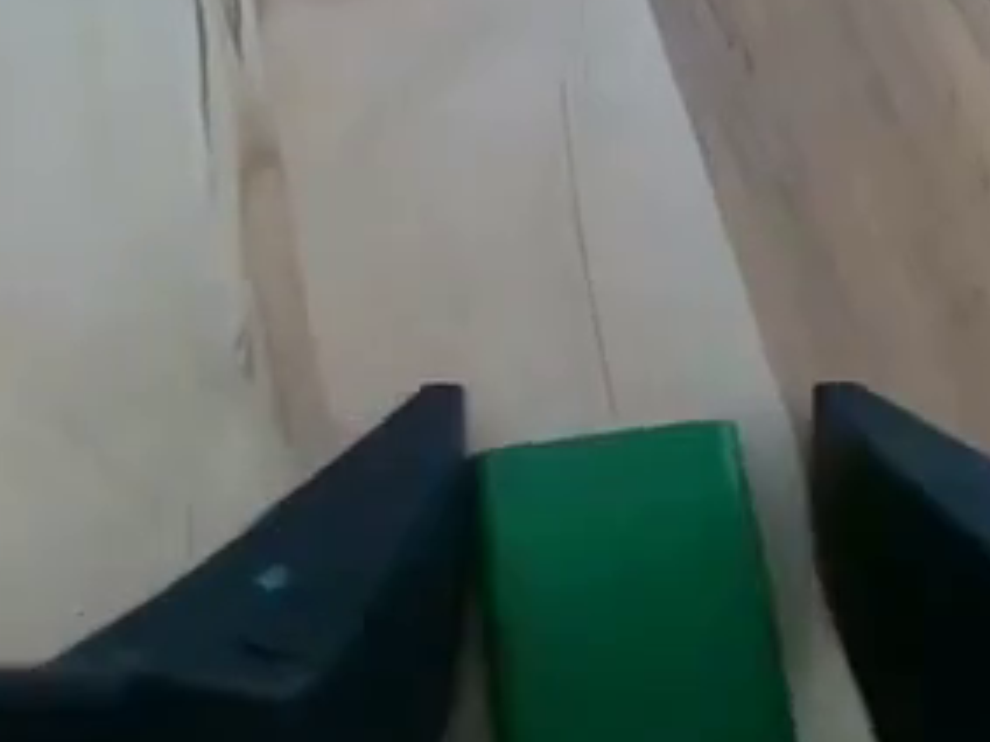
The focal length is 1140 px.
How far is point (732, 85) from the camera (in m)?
0.11
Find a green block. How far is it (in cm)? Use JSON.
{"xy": [624, 628], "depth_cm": 8.7}
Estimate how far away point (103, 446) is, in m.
0.10
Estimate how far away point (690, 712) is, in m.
0.09
